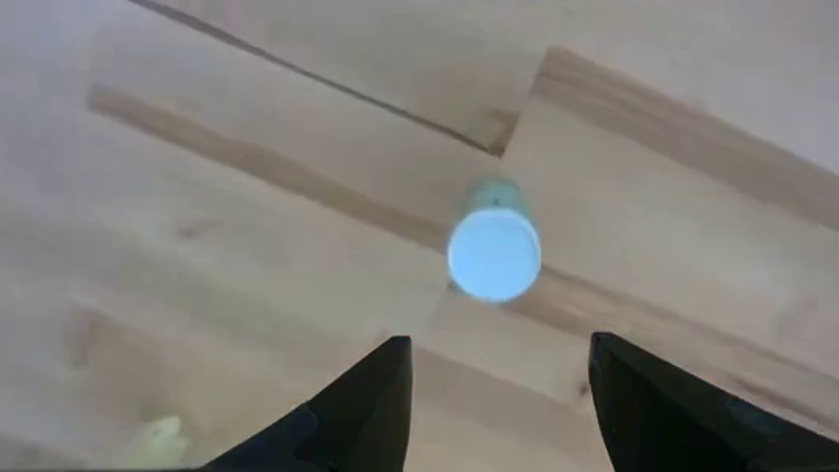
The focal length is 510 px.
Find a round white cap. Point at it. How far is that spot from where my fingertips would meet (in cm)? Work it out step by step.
Where the fingertips would meet: at (513, 363), depth ≈ 10.9 cm
Round white cap: at (494, 256), depth ≈ 14.1 cm
Ahead = object depth - fingertip depth = 14.1 - 10.9 = 3.2 cm
Right of the fingertips ≈ -0.2 cm
Down from the fingertips ≈ -2.4 cm
Straight-line distance = √(ahead² + right² + down²) = √(3.2² + (-0.2)² + (-2.4)²) = 4.0 cm
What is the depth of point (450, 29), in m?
0.179
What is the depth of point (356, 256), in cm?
21.0
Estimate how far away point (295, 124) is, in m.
0.194
